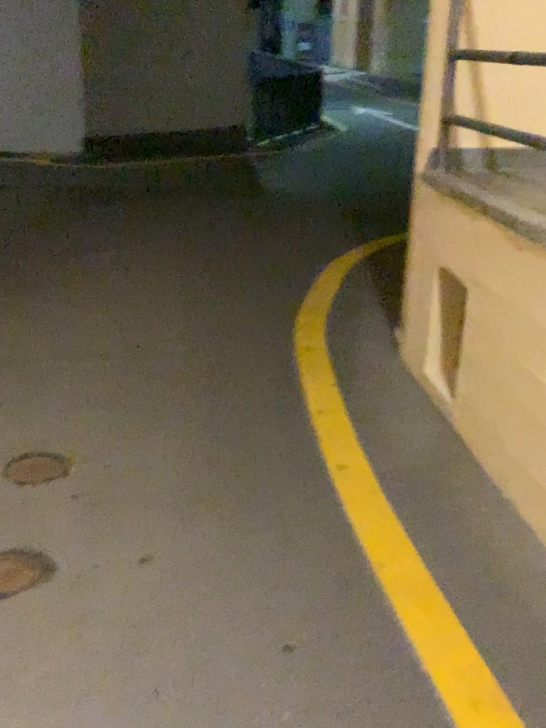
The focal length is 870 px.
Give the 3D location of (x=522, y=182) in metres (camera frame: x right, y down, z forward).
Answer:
(0.94, -0.69, 3.36)

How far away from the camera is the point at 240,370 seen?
4033 millimetres

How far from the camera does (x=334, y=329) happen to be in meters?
4.59

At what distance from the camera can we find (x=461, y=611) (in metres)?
2.37

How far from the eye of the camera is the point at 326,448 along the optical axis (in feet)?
10.8

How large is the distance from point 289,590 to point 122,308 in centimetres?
272

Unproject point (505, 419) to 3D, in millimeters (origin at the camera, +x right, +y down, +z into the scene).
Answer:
(798, 191, 3021)

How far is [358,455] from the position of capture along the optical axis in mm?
3249

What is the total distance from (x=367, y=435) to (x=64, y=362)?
1.54 metres

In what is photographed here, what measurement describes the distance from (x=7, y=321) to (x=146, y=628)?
2.75m

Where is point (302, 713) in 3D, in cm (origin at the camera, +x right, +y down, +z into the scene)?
(7, 80, 199)

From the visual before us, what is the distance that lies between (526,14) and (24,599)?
10.1 ft

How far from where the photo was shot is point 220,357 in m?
4.17

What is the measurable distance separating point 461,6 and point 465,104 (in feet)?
1.36

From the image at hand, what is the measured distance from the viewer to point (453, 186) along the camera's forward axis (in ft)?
11.5

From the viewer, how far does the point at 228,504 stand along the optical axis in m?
2.89

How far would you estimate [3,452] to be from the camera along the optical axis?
3.19 m
